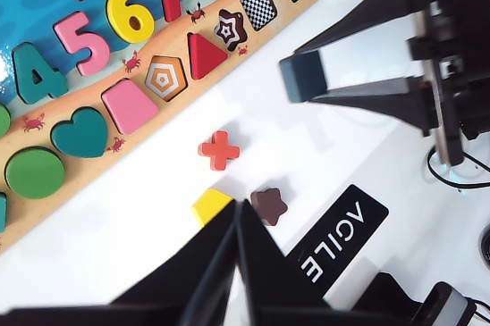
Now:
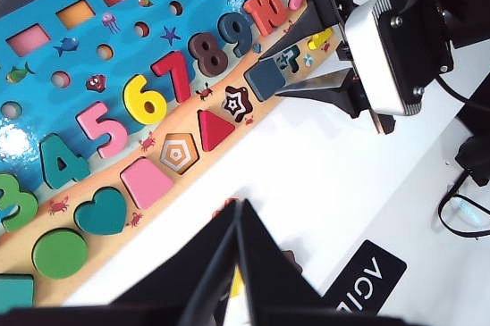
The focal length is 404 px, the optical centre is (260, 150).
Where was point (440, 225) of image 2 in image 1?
[428, 174]
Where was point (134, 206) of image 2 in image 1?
[116, 131]
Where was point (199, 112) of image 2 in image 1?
[190, 35]
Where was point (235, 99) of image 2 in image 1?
[229, 25]
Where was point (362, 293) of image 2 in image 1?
[343, 235]
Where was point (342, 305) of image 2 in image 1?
[322, 244]
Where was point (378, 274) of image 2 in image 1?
[360, 218]
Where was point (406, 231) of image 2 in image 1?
[392, 178]
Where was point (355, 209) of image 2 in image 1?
[345, 152]
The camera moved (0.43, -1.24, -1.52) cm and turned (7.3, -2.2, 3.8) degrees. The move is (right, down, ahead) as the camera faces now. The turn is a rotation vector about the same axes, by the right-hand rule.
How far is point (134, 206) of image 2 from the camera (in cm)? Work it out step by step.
In image 1: (116, 131)
Lens distortion: small
Without the rotation = (116, 131) rotated by (-7.3, 2.2, -3.8) degrees = (134, 191)
Disparity in y = 191 - 206 = -15 px
Pixels from centre = 191 - 150 = 41 px
Depth = (focal length * move down - pixels from centre * move ahead) / disparity = (404 * (-1.24) - 41 * (-1.52)) / (-15) = (-500.96 - (-62.32)) / (-15) = -438.64 / (-15) = 29.2 cm
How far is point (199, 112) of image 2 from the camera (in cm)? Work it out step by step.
In image 1: (190, 35)
Lens distortion: small
Without the rotation = (190, 35) rotated by (-7.3, 2.2, -3.8) degrees = (202, 94)
Disparity in y = 94 - 112 = -18 px
Pixels from centre = 94 - 150 = -56 px
Depth = (focal length * move down - pixels from centre * move ahead) / disparity = (404 * (-1.24) - (-56) * (-1.52)) / (-18) = (-500.96 - 85.12) / (-18) = -586.08 / (-18) = 32.6 cm
